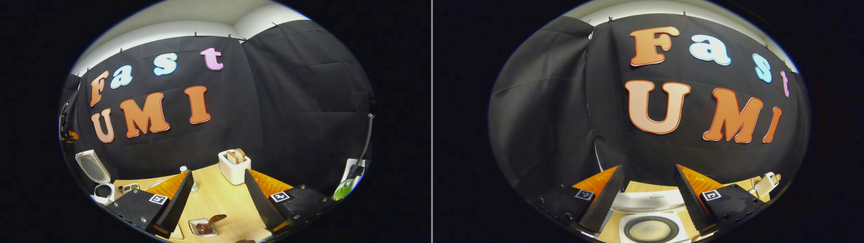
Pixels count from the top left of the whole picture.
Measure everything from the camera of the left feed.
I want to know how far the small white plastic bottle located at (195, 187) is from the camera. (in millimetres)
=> Its depth is about 475 millimetres.
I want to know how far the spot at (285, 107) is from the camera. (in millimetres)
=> Its depth is about 730 millimetres.
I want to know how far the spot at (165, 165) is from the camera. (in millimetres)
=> Its depth is about 762 millimetres.
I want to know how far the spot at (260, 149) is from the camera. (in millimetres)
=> Its depth is about 1065 millimetres.
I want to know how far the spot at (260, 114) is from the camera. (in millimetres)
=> Its depth is about 1015 millimetres.
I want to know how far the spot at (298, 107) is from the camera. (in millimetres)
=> Its depth is about 635 millimetres.
